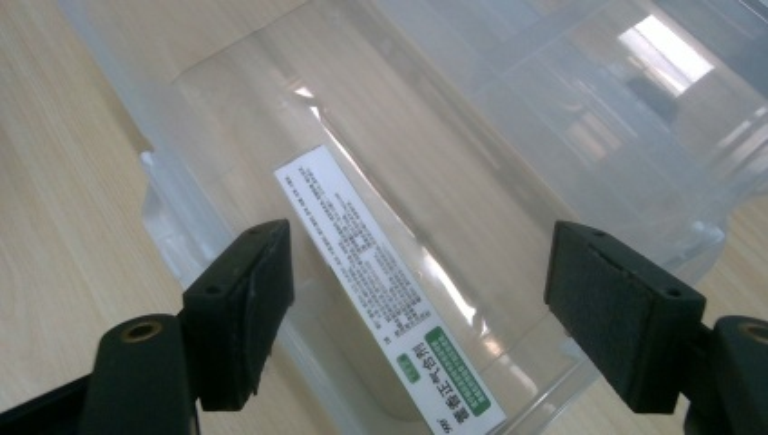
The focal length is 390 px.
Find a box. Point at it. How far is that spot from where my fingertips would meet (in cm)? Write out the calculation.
Where the fingertips would meet: pixel (414, 247), depth ≈ 11.2 cm
Box: pixel (390, 292), depth ≈ 16.3 cm
Forward = object depth − fingertip depth = 16.3 − 11.2 = 5.1 cm
Right of the fingertips ≈ -0.6 cm
Down from the fingertips ≈ 2.2 cm
Total distance = √(forward² + right² + down²) = √(5.1² + (-0.6)² + 2.2²) = 5.6 cm
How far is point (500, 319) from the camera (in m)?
0.255
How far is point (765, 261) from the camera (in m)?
0.272
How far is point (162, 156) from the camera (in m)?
0.177
